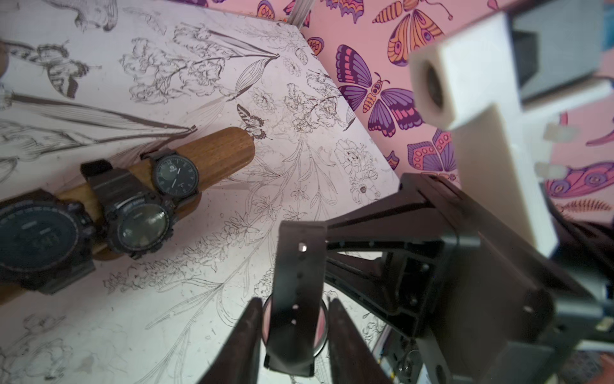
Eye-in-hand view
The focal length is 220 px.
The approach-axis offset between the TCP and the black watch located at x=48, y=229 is 5.3 centimetres.
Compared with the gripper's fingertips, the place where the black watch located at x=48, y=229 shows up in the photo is higher.
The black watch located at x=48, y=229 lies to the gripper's left.
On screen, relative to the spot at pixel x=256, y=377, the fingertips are higher.
